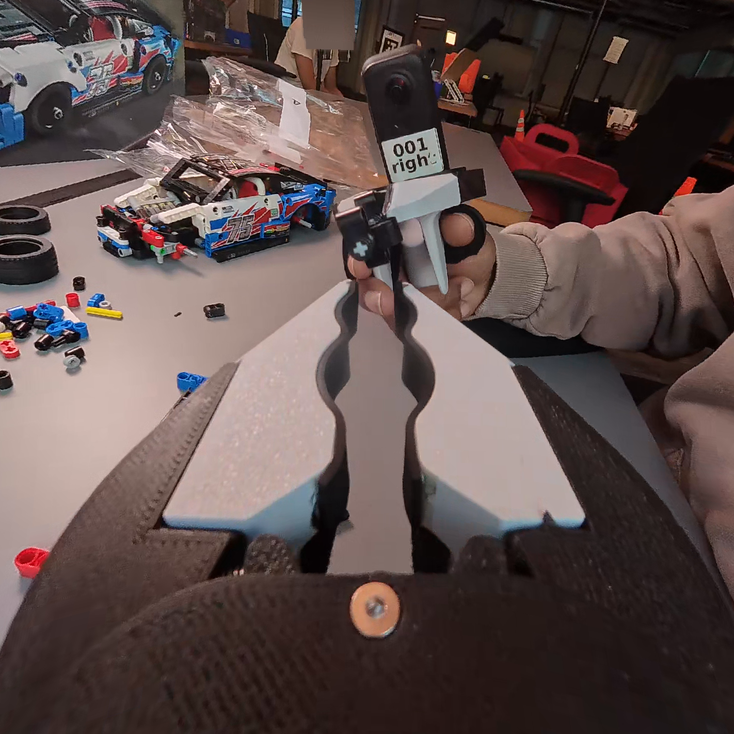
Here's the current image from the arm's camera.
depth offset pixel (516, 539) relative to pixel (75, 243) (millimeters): -306
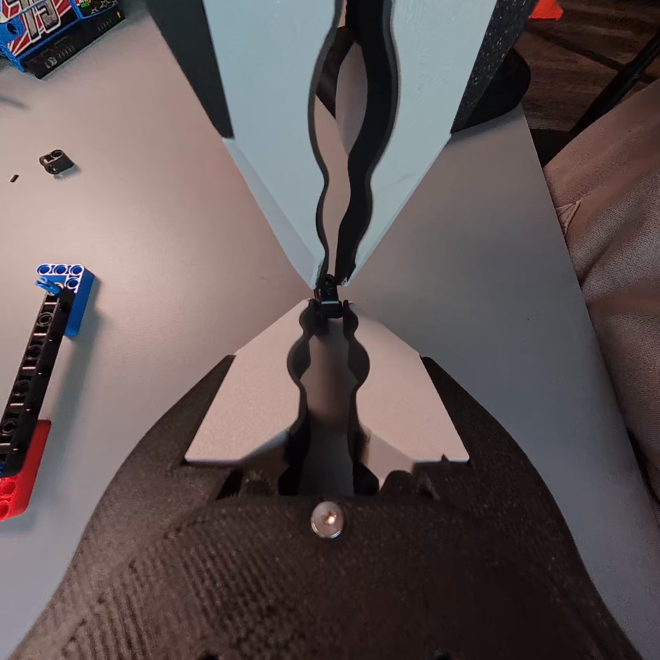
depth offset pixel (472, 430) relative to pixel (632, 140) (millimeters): -112
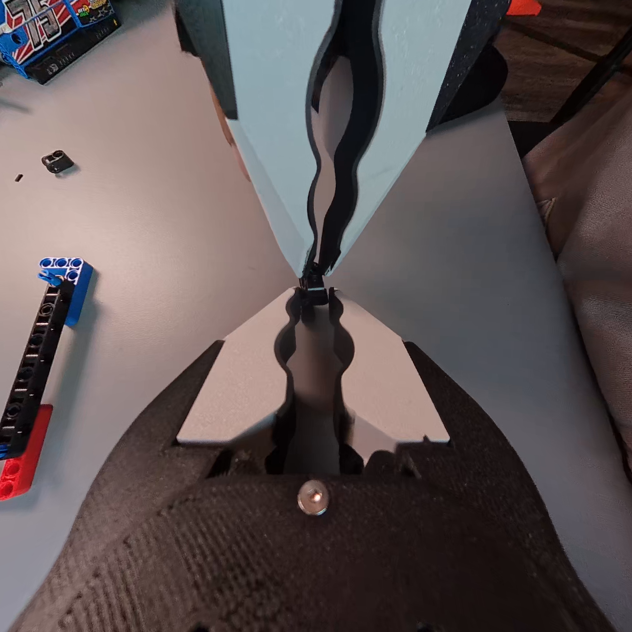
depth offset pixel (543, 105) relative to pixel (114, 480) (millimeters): 1327
